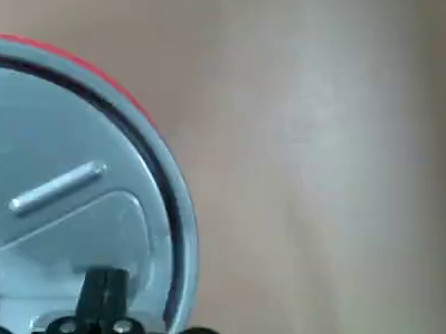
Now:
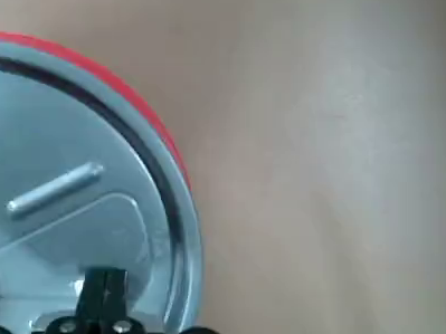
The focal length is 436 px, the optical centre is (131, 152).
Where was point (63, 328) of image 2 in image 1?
on the gripper
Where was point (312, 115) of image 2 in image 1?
[286, 122]
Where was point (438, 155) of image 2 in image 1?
[399, 161]
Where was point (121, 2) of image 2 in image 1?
[105, 8]
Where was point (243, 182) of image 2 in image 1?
[220, 186]
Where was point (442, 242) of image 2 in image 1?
[400, 242]
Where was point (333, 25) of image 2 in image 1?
[307, 36]
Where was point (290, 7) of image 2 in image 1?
[267, 18]
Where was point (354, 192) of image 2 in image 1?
[324, 195]
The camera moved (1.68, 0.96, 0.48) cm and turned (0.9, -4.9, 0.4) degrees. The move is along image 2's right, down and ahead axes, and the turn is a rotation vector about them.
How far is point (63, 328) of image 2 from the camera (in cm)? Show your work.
Match in image 1: it moves with the camera, so can't triangulate
Depth ≈ 10.8 cm
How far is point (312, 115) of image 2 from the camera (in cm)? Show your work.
Match in image 1: (286, 122)
Lens distortion: small
Without the rotation = (286, 122) rotated by (-0.9, 4.9, -0.4) degrees = (329, 127)
Shift in x = 329 - 312 = 17 px
Pixels from centre = 329 - 131 = 198 px
Depth = (focal length · move right - pixels from centre · move ahead) / shift = (436 · 1.68 - 198 · 0.48) / 17 = (732.48 - 95.04) / 17 = 637.44 / 17 = 37.5 cm
